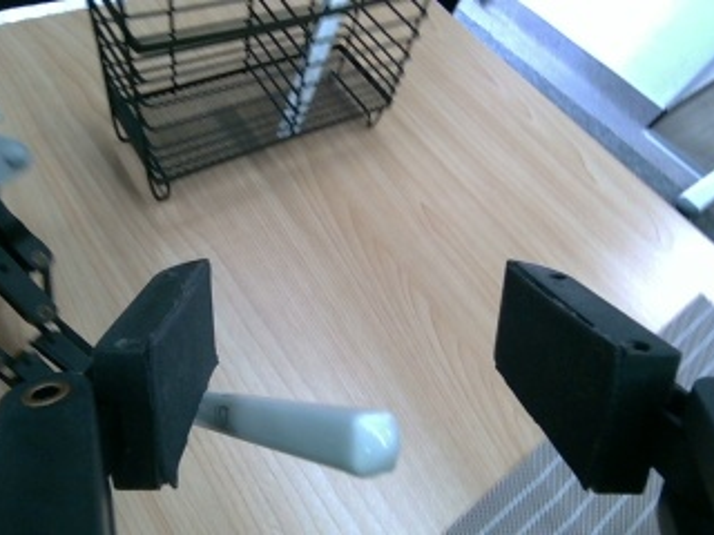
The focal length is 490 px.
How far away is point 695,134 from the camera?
1.670m

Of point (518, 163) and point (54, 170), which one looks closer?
point (54, 170)

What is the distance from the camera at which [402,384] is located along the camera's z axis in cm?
30.3

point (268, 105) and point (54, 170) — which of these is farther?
point (268, 105)

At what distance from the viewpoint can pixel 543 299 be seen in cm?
8.8

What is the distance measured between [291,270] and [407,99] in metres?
0.219

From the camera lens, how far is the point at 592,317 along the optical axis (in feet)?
0.259

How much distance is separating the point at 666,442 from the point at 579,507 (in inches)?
10.23

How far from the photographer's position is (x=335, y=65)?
1.457 feet

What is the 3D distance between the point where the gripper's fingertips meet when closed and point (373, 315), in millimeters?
213

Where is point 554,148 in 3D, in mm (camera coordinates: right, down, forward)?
(180, -110, 462)

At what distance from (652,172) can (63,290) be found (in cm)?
169.7

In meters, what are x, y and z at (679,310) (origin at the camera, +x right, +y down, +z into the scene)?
(0.245, 0.033, 0.391)

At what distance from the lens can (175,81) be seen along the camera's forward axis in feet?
1.266

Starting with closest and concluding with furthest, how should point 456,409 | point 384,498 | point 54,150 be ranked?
1. point 384,498
2. point 456,409
3. point 54,150

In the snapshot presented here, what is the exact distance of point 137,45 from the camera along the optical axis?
0.719ft

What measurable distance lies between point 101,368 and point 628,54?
6.315 feet

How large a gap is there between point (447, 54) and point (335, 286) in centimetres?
30.7

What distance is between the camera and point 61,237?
11.73 inches

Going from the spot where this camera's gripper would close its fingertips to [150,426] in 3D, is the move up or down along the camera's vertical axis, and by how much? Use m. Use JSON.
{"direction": "down", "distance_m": 0.016}

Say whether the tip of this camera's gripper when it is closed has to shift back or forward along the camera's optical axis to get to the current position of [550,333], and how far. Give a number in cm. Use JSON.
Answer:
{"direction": "back", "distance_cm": 2.6}

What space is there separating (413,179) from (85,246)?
249 mm

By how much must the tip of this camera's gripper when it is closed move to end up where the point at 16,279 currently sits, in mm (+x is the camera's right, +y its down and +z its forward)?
(-136, -1, 71)

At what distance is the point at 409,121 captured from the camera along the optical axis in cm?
43.4

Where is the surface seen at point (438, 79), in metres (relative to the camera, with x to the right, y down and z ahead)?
(0.078, -0.182, 0.476)

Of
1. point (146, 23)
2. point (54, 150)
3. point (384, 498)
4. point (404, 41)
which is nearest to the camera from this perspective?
point (384, 498)

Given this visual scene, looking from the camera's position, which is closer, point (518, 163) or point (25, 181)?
point (25, 181)
